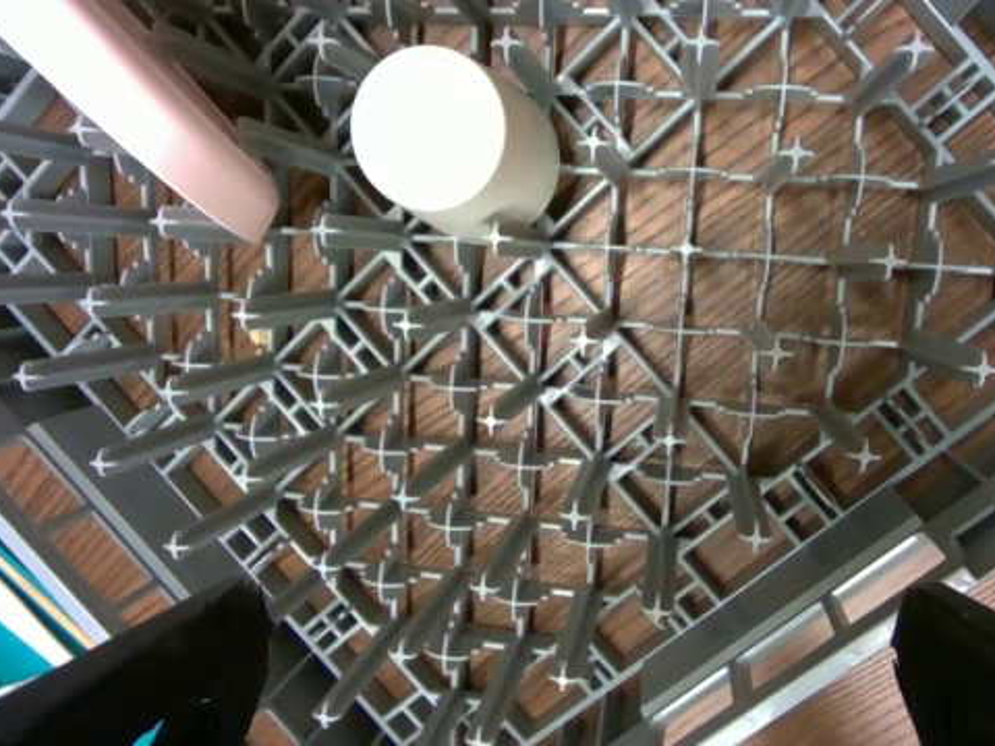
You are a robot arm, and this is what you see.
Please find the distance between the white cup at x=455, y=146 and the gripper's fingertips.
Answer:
Approximately 19.0 cm
